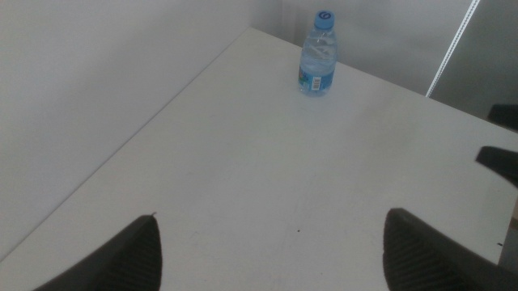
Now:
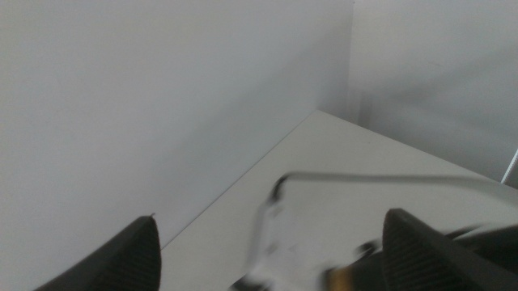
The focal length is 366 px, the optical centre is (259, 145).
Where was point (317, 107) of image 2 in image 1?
[251, 24]
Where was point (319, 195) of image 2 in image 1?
[253, 114]
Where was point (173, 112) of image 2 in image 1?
[82, 25]
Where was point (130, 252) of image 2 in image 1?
on the gripper
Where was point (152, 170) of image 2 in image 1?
[66, 92]
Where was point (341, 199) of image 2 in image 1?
[275, 117]
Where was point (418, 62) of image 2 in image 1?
out of view
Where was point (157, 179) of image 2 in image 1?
[73, 102]
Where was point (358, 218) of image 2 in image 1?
[292, 134]
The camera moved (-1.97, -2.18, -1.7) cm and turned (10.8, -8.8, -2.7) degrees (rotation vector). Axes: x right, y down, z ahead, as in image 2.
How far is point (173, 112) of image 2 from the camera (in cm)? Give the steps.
Same point in image 1: (82, 25)
Lens distortion: small
Without the rotation = (82, 25) rotated by (-10.8, 8.8, 2.7) degrees = (157, 96)
Disparity in x = 157 - 173 = -16 px
Pixels from centre = 157 - 259 = -102 px
Depth = (focal length * move right - pixels from centre * move ahead) / disparity = (366 * (-1.97) - (-102) * (-1.7)) / (-16) = (-721.02 - 173.4) / (-16) = -894.42 / (-16) = 55.9 cm
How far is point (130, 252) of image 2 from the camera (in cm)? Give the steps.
Same point in image 1: it moves with the camera, so can't triangulate
Depth by eye ≈ 9.5 cm
